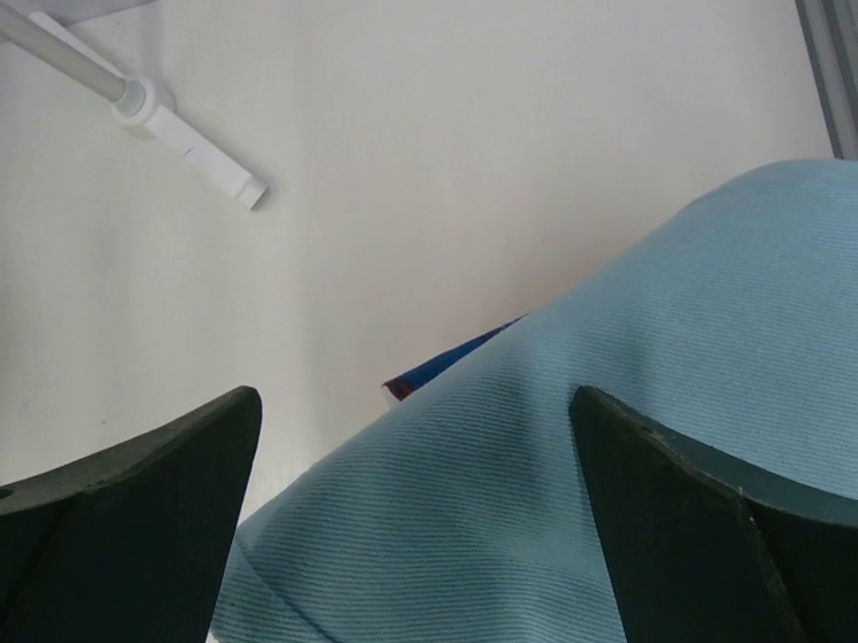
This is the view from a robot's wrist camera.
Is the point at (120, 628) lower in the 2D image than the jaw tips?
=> Yes.
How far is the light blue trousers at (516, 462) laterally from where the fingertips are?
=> Maybe 2.9 centimeters to the right.
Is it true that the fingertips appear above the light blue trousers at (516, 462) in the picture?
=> Yes.
